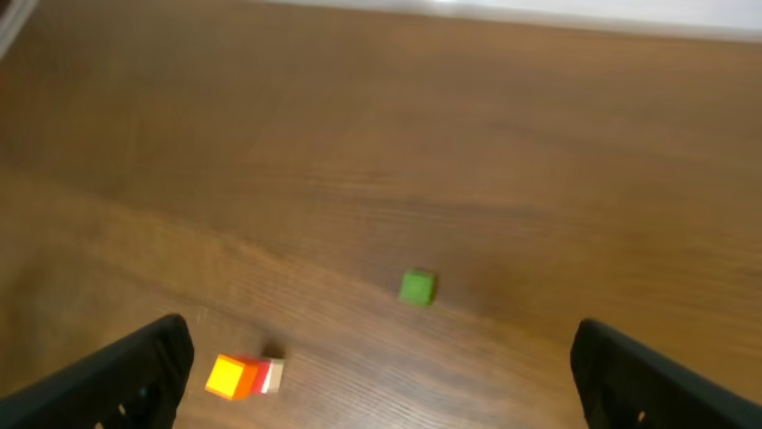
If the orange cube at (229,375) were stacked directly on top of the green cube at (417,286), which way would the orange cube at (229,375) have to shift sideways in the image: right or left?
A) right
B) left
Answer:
A
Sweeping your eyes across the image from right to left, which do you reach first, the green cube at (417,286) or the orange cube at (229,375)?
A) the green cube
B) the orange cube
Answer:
A
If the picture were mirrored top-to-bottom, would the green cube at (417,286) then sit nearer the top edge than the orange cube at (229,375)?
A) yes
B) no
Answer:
B
